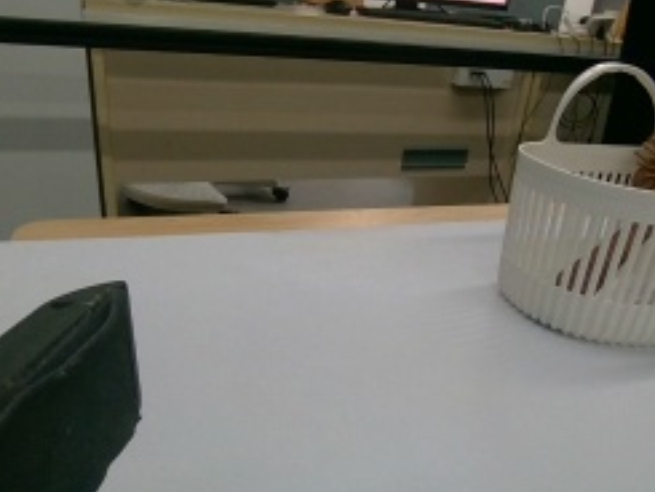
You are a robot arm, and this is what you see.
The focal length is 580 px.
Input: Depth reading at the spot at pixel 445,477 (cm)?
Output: ~24.3 centimetres
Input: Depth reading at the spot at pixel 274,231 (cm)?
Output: ~48.0 centimetres
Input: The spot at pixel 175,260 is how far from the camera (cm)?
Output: ~41.7 centimetres
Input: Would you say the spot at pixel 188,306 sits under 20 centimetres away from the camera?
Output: no
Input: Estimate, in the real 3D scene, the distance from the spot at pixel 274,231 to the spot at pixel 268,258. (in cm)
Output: ~5.1 centimetres
